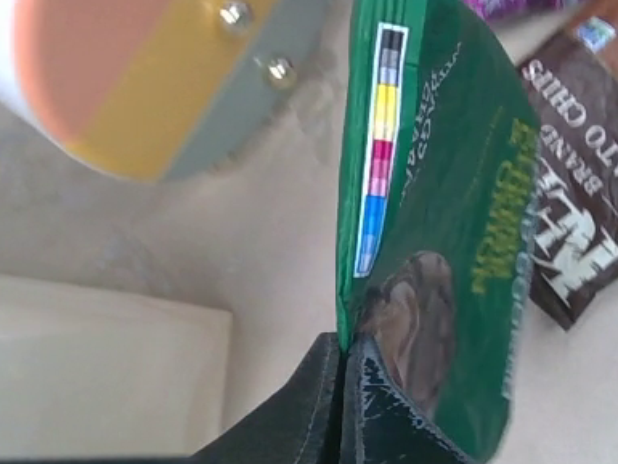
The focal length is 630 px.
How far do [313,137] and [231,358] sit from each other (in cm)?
18.1

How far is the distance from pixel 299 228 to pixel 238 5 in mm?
177

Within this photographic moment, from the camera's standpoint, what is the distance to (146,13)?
32.5 cm

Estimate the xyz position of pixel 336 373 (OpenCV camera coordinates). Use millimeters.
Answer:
(5, 26, 114)

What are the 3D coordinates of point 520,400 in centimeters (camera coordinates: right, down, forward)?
(14.7, 11.7, 41.8)

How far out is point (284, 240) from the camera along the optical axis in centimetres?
48.4

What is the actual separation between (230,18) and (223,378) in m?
0.26

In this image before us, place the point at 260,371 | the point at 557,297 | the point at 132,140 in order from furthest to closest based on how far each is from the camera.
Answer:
the point at 260,371
the point at 557,297
the point at 132,140

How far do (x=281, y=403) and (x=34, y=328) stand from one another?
245mm

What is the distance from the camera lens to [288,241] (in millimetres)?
483

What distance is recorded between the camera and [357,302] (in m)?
0.13

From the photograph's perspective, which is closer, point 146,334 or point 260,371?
point 146,334

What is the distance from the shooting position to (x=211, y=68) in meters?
0.39

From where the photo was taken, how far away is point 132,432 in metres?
0.37

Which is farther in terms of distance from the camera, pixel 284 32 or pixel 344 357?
pixel 284 32

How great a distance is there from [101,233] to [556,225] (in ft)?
1.17

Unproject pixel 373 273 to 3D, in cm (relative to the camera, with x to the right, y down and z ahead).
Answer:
(1.4, 0.9, 13.6)

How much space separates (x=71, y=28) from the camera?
29.7 cm

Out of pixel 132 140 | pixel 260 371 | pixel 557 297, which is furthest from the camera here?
pixel 260 371

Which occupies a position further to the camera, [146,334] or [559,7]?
[559,7]

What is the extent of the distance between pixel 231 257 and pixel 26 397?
221 mm

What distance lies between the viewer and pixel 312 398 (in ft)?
0.33

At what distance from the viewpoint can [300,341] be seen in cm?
46.9
